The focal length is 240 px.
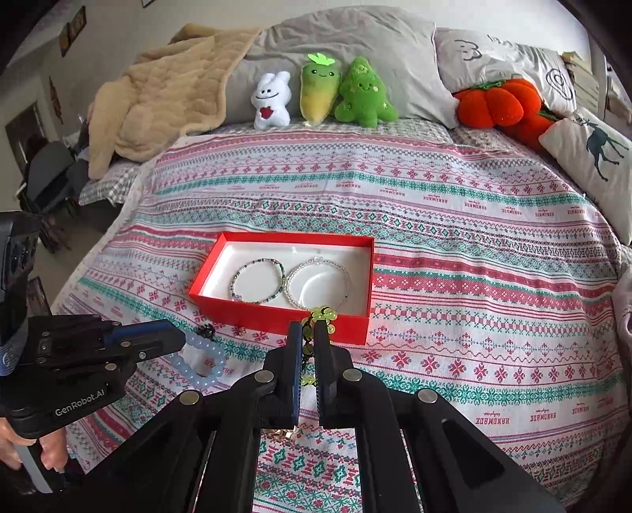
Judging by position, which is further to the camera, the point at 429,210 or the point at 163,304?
the point at 429,210

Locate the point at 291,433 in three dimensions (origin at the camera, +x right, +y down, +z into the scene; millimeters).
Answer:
(-16, 147, 176)

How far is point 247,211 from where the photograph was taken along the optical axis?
0.37 meters

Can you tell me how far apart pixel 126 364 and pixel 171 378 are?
137mm

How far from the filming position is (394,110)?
517 millimetres

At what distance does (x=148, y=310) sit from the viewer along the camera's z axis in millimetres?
269

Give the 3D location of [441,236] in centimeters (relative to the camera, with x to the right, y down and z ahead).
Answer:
(18.0, -4.0, 29.5)

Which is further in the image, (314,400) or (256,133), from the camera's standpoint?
(256,133)

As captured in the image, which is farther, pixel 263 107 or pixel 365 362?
pixel 263 107

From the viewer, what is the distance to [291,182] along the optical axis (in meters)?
0.41

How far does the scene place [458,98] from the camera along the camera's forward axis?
1.694ft

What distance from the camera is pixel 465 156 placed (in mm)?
360

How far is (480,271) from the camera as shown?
0.786 ft

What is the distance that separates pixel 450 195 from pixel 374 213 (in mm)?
139

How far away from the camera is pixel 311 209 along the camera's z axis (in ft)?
1.11

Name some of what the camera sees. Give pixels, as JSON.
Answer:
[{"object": "orange pumpkin cushion", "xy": [497, 105]}, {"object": "yellow-green bead bracelet", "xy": [319, 314]}]

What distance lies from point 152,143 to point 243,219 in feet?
2.49

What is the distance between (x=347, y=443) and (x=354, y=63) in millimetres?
770
